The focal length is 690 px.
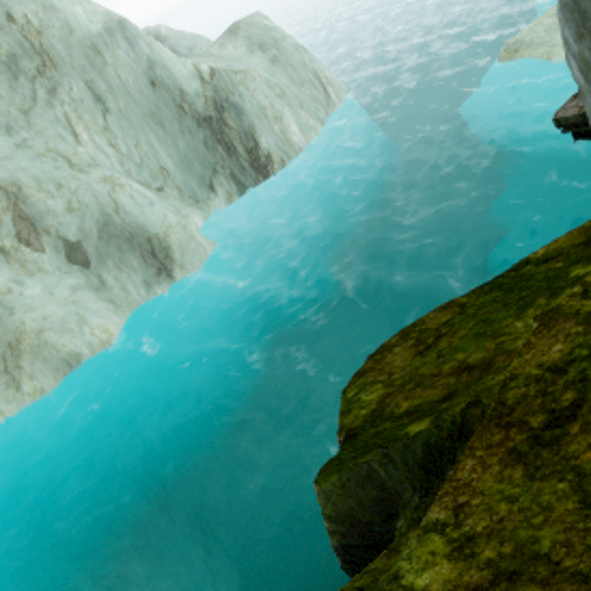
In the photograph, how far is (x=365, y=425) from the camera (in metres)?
7.31

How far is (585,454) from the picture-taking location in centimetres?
367

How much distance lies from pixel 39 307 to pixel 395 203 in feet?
69.9

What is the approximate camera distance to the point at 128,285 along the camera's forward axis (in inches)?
1046

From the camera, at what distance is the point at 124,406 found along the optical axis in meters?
23.5

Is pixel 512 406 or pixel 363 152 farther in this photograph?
pixel 363 152

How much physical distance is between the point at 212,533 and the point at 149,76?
70.4ft

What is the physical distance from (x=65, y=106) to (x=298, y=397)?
16.1 meters

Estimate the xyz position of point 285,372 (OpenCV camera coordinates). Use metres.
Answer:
(-0.57, 3.23, 29.07)

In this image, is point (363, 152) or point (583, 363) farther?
point (363, 152)

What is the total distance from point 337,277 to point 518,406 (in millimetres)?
28572

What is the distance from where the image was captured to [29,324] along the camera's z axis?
2379 centimetres

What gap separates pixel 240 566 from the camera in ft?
73.1

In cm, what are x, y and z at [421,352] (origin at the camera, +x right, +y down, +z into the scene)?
(132, 68, 820)

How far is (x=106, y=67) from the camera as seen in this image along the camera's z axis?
1246 inches

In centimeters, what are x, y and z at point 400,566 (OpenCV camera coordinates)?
(54, 147, 380)

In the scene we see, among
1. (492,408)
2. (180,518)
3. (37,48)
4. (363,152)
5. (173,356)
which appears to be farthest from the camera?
(363,152)

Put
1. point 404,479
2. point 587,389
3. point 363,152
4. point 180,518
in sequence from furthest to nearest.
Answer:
point 363,152, point 180,518, point 404,479, point 587,389

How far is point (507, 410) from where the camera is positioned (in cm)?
424

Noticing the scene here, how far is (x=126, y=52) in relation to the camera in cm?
3249

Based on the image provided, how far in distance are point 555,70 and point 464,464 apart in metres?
30.6

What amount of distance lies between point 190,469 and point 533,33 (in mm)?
25206

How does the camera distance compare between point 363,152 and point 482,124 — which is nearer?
point 482,124
